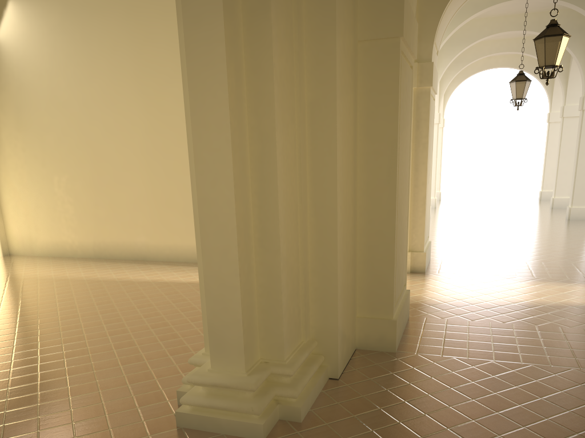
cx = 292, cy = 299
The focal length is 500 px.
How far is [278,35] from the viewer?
415 centimetres

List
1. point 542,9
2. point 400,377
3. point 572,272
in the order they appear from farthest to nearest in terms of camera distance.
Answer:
point 542,9 → point 572,272 → point 400,377

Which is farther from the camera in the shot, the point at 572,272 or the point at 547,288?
the point at 572,272

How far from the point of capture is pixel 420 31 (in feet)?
30.2

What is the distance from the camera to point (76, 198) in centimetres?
1268

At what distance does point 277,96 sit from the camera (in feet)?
13.8

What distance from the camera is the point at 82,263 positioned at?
12.4 metres

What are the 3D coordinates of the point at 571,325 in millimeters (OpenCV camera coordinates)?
(3874, 380, 6958)

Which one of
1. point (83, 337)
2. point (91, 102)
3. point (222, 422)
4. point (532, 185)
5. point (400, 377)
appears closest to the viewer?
point (222, 422)

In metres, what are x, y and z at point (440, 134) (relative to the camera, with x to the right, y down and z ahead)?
(7.34, -8.18, 24.87)

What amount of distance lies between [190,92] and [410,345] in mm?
4059

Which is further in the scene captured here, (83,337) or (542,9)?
(542,9)

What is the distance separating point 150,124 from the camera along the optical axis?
11461 millimetres

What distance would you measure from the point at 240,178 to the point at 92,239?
32.3ft

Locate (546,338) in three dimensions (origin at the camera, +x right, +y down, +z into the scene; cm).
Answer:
(331, 52, 653)

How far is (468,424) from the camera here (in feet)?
14.9

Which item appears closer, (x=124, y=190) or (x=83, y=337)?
(x=83, y=337)

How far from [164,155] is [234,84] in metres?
8.12

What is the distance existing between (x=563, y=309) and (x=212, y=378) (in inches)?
230

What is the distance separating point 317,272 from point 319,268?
0.05m

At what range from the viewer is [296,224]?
4881mm

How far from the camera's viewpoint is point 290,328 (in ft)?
16.1

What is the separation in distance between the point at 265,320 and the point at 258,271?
1.57 ft
